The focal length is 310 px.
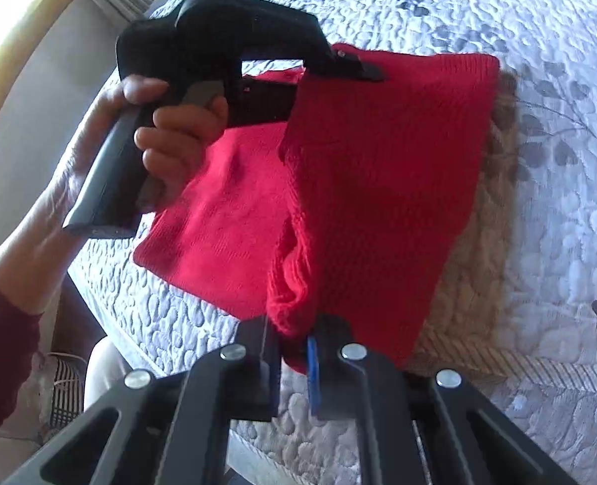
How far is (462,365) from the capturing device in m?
0.166

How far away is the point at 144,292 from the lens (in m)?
0.330

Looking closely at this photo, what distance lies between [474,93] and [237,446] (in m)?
0.341

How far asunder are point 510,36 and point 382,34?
156 millimetres

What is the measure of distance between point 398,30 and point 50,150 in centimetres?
146.7

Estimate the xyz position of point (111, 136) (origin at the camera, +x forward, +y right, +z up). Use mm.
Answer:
(127, -95, 52)

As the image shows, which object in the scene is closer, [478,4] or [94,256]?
[478,4]

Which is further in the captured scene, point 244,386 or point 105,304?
point 105,304

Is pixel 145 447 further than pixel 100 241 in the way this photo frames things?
No

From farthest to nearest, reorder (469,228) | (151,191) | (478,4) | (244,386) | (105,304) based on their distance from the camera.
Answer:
(105,304)
(478,4)
(469,228)
(151,191)
(244,386)

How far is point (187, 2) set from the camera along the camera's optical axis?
0.116m

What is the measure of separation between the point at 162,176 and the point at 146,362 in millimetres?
266

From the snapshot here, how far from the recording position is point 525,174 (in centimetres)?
17.4

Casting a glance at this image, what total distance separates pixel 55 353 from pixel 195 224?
1.536 meters

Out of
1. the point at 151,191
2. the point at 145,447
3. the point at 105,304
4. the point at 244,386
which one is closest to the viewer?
the point at 145,447

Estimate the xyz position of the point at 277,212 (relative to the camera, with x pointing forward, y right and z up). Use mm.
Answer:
(255, -17, 25)

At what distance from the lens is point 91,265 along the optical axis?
0.415m

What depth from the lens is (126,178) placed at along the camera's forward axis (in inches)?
5.11

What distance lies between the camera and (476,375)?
0.160 meters

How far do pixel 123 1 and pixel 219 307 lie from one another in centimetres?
145.6

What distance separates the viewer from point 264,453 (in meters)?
0.219

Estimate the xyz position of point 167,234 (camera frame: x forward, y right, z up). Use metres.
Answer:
(0.301, -0.137, 0.007)

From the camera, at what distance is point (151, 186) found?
0.143 m
